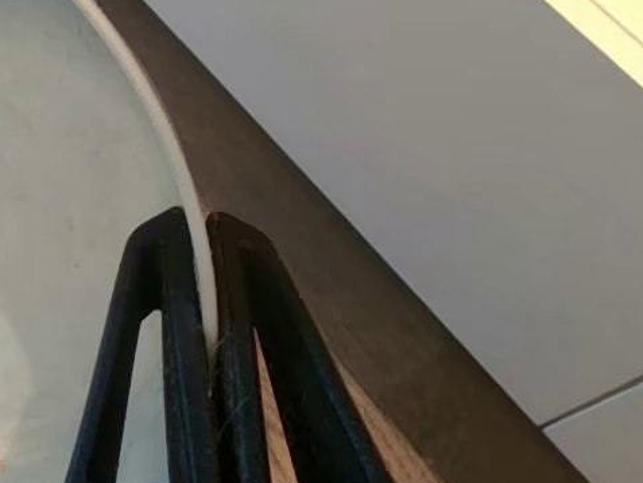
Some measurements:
I want to know how far the surface at (580, 178) is from the camera. Report lengths in centimetres. Number only.
51

Kindly provide the distance between the surface at (618, 346) and the surface at (502, 211). Report lengths in centimetres. Number only.
11

Could you work out the distance between the surface at (611, 405) and the surface at (572, 319)? Report lengths in centimetres. Number only.
7

How far does the camera sit from the surface at (461, 236)? Report lengths in centimetres. Number only.
63

